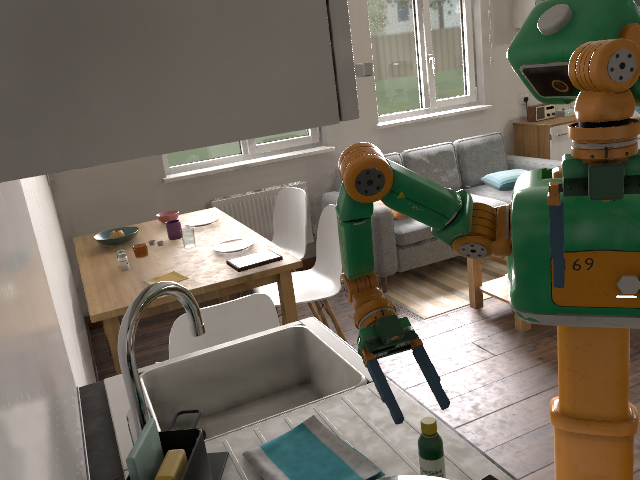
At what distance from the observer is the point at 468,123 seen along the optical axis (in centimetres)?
505.9

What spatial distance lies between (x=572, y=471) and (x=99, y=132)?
44.47 inches

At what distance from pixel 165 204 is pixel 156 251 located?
4.031 ft

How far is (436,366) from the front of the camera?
3046 mm

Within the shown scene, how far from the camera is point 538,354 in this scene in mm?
3032

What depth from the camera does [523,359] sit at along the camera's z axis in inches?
118.26

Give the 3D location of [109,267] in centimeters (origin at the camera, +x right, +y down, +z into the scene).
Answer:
(-99.4, 13.0, 282.5)

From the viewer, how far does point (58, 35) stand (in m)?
0.399

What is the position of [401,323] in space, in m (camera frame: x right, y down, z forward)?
(0.125, 0.128, 0.921)

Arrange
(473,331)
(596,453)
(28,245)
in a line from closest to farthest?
(28,245)
(596,453)
(473,331)

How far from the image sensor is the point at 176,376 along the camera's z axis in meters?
1.403

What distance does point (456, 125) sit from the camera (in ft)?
16.449

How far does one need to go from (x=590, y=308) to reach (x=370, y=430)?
42.1 cm

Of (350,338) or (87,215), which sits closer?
(350,338)

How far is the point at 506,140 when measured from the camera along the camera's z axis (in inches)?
207.20

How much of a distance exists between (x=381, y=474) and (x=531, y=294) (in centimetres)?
36.3

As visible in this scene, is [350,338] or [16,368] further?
[350,338]

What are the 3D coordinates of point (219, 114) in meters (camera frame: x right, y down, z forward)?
(-0.076, -0.095, 0.454)

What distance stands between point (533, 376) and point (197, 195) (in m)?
2.530

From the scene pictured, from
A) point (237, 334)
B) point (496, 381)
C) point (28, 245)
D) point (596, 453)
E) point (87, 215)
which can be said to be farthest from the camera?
point (87, 215)

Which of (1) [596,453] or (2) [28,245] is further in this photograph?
(1) [596,453]

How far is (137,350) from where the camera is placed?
368.9cm

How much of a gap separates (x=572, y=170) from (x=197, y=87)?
0.404 metres
